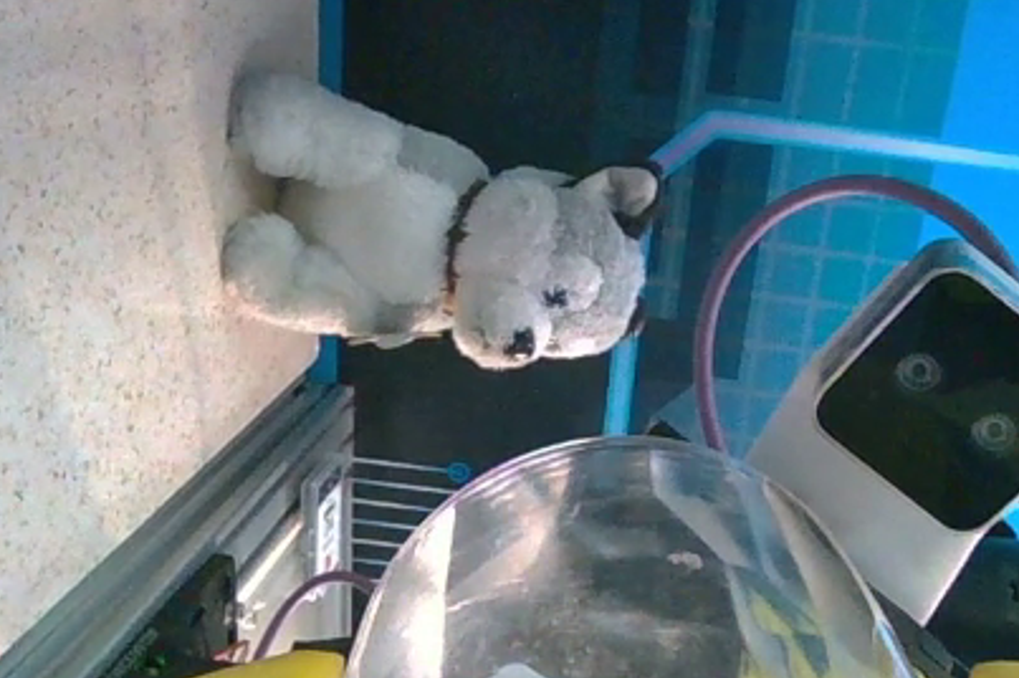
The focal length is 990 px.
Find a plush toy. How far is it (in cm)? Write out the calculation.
Location: (393, 244)
Edge pixels: (279, 200), (643, 273)
Apparent span = √((643 - 279)² + (273 - 200)²) = 371 px
Actual span ≈ 20.6 cm
Distance = focal length · actual span / apparent span = 990 · 20.6 / 371 = 55.0 cm
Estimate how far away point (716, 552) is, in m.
0.096
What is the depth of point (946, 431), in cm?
18.6
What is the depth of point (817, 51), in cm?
65.7
